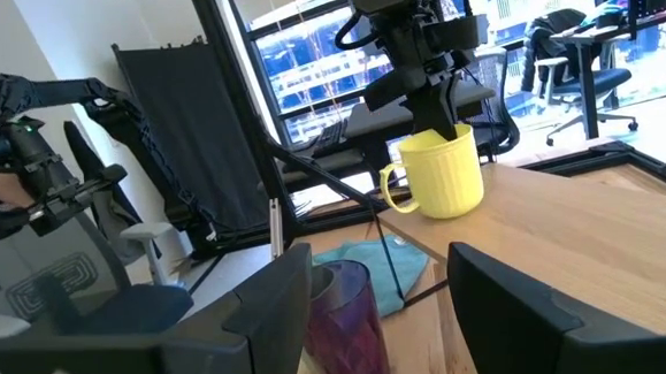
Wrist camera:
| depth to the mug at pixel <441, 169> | 0.40 m |
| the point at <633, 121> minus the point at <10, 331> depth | 2.07 m |
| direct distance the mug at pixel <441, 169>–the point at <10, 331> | 1.35 m |
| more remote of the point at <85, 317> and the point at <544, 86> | the point at <544, 86> |
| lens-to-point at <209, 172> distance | 3.47 m |
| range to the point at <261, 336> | 0.06 m |
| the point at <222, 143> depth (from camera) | 3.55 m |
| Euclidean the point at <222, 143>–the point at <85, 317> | 2.12 m |
